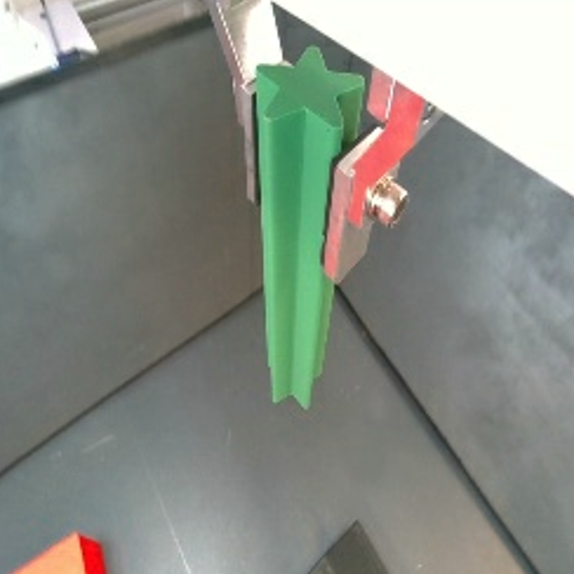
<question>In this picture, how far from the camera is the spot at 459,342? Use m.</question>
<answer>0.365</answer>
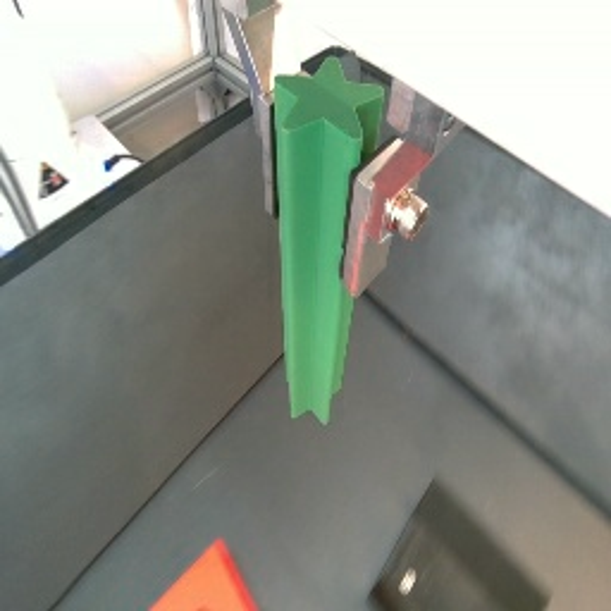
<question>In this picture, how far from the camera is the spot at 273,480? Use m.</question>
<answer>0.411</answer>
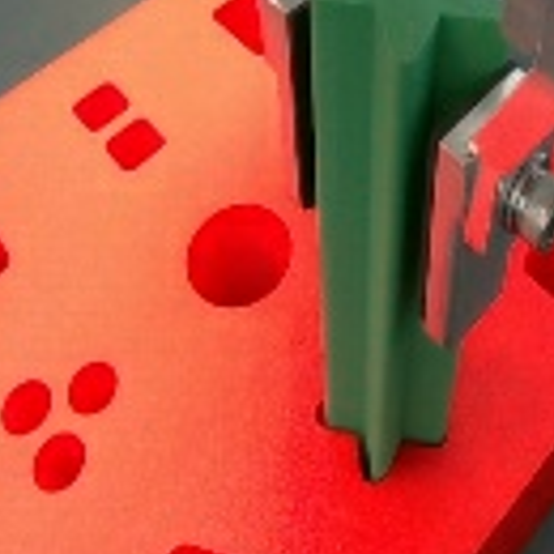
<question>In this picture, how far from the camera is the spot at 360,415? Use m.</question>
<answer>0.177</answer>
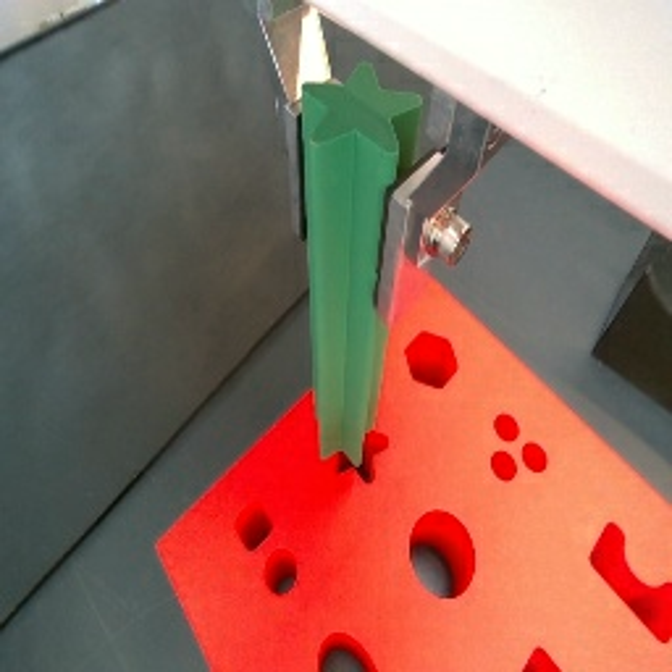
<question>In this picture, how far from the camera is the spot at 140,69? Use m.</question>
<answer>0.287</answer>
